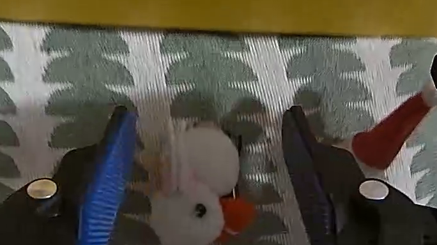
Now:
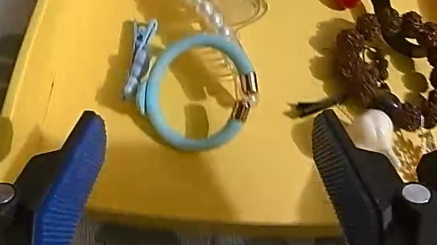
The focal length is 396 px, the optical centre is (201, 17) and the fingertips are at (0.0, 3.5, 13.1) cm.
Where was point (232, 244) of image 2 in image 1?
[184, 43]
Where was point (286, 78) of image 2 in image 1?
out of view
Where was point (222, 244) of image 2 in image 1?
[173, 44]
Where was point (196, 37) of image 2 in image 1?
out of view
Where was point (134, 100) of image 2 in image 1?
out of view
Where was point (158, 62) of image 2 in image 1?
out of view
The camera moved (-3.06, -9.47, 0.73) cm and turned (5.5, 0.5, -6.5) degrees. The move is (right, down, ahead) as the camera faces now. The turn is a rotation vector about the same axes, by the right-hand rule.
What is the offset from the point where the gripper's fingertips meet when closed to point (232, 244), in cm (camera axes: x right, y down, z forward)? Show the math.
In image 1: (184, 43)
Lens distortion: too large to triangulate
Depth ≈ 19.7 cm
Right of the camera ≈ 1.7 cm
Down from the camera ≈ 12.8 cm
Offset = (right, down, depth) - fingertips = (1.7, 12.8, 19.7) - (0.0, 3.5, 13.1) = (1.7, 9.3, 6.6) cm
Would the fingertips close on that exact spot? no
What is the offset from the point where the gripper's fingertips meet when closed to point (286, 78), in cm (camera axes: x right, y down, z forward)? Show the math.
In image 1: out of view, so can't triangulate
Depth ≈ 24.6 cm
Right of the camera ≈ 5.4 cm
Down from the camera ≈ 3.9 cm
Offset = (right, down, depth) - fingertips = (5.4, 3.9, 24.6) - (0.0, 3.5, 13.1) = (5.4, 0.4, 11.5) cm
Would the fingertips close on that exact spot? no
